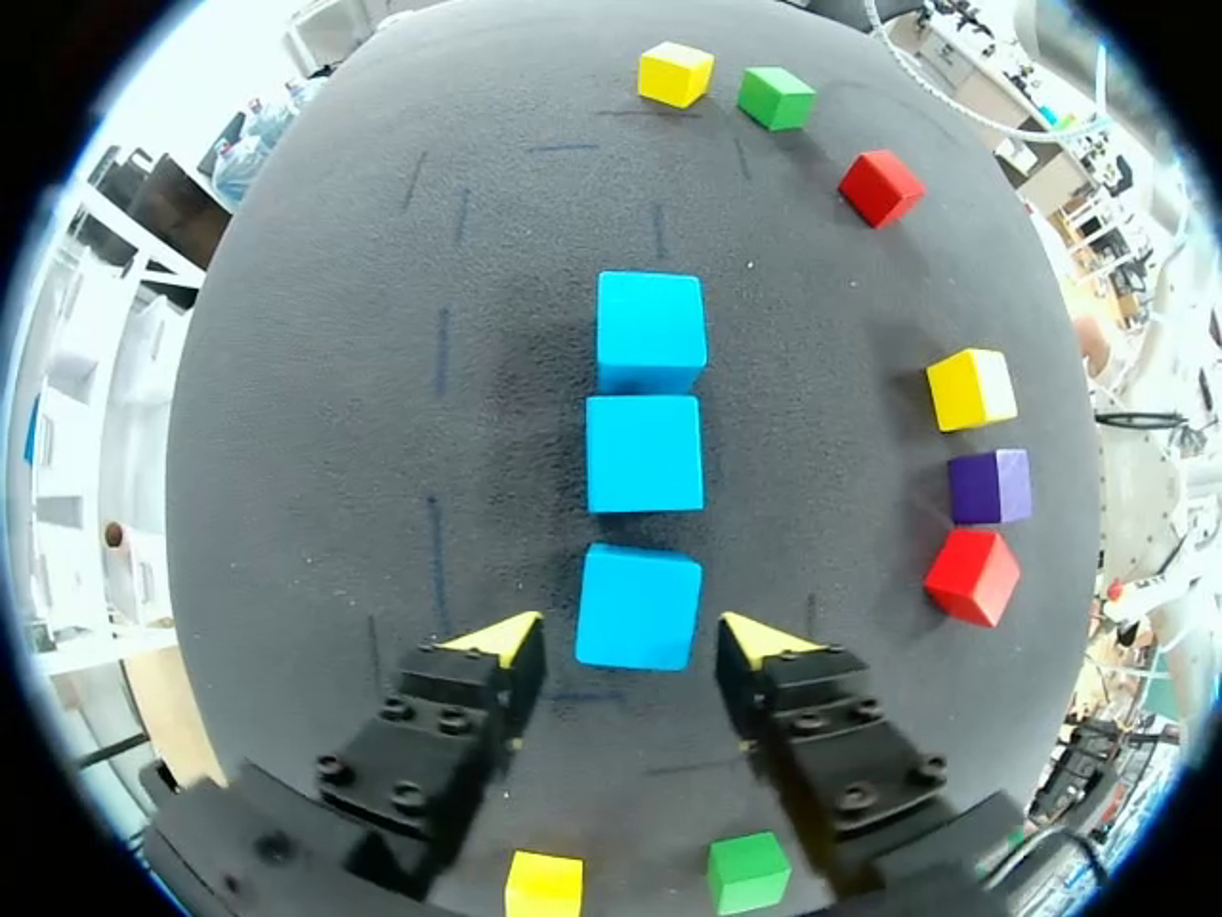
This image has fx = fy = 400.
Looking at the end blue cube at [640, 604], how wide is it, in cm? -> 3.1 cm
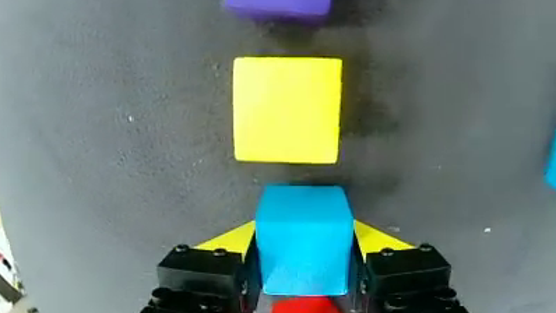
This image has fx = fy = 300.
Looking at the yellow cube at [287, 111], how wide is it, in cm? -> 3.0 cm
